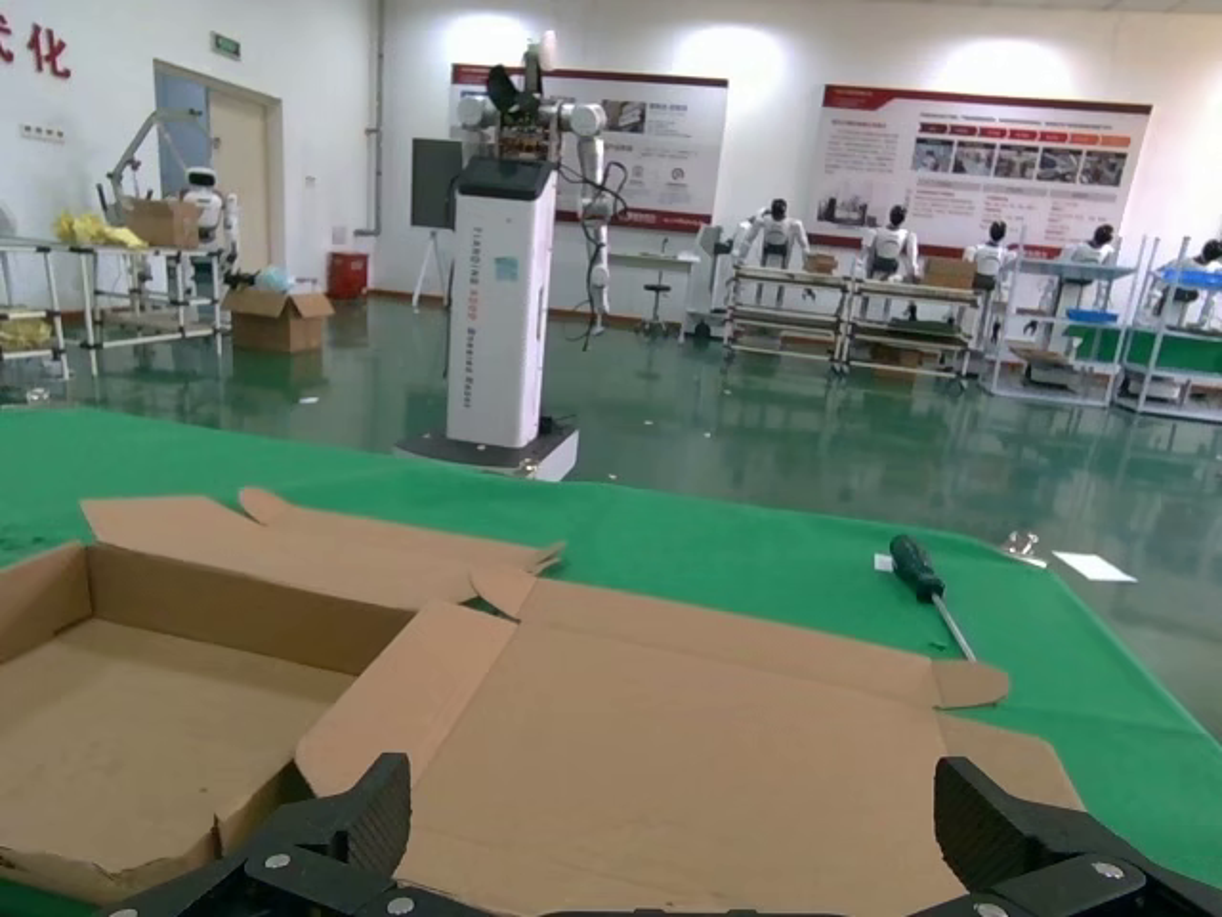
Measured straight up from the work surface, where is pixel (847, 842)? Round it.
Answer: 4 centimeters
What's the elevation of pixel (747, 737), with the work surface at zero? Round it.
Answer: 5 centimeters
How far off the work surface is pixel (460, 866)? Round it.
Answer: 4 centimeters
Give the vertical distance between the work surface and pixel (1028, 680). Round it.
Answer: 0 centimeters
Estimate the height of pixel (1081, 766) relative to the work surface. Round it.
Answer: 0 centimeters
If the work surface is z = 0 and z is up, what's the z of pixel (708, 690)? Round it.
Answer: 5 centimeters
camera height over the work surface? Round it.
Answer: 27 centimeters
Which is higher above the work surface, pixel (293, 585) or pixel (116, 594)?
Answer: pixel (293, 585)
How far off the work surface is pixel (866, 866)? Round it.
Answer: 4 centimeters
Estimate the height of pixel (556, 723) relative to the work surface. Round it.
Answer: 5 centimeters
